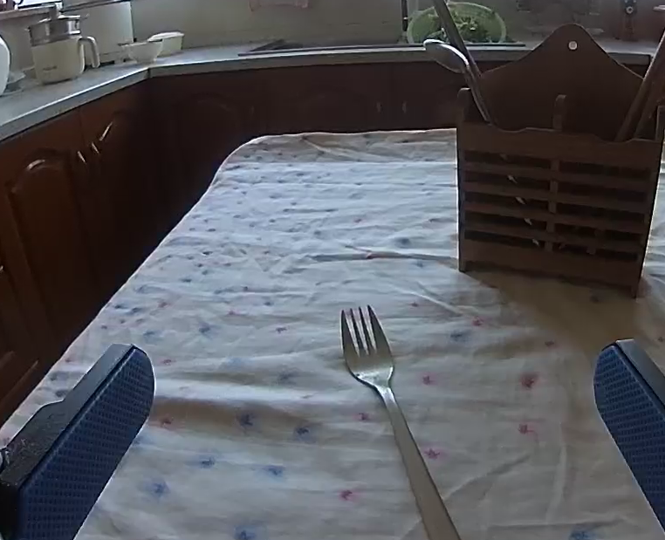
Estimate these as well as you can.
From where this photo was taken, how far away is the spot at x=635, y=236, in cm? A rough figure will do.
33 cm
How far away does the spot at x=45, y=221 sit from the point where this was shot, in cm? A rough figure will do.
107 cm
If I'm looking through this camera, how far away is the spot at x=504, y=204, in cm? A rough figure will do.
37 cm
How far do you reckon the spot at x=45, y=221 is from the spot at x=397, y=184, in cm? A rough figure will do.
86 cm
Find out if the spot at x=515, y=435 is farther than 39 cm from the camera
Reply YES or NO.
NO
